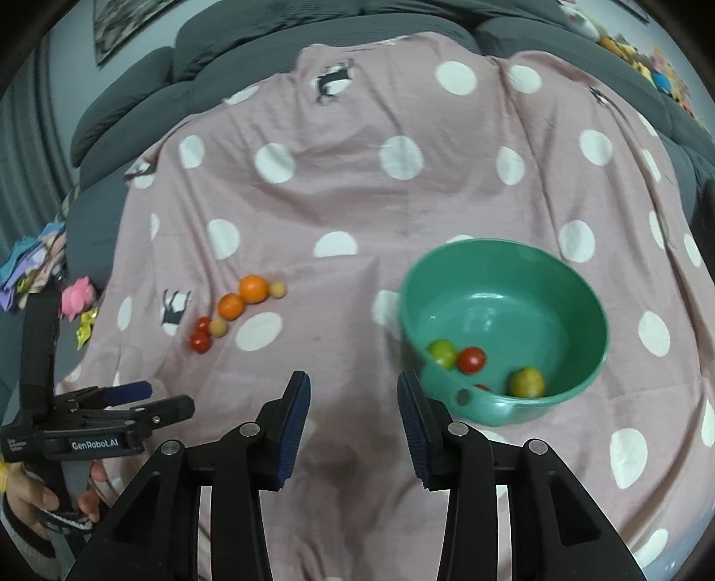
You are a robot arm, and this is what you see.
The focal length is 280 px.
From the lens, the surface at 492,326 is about 29 cm away.
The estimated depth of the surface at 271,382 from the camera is 29 cm.
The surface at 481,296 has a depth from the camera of 31 cm.
